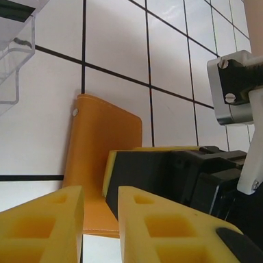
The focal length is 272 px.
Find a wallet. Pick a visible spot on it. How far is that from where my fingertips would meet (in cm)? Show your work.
Where the fingertips would meet: pixel (101, 198), depth ≈ 9.4 cm
Wallet: pixel (102, 133), depth ≈ 22.7 cm
Forward = object depth - fingertip depth = 22.7 - 9.4 = 13.3 cm
Right of the fingertips ≈ 0.3 cm
Down from the fingertips ≈ -0.7 cm
Total distance = sqrt(forward^2 + right^2 + down^2) = sqrt(13.3^2 + 0.3^2 + (-0.7)^2) = 13.3 cm
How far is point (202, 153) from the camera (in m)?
0.184
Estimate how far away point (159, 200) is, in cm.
7.8
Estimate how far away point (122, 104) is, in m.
0.273
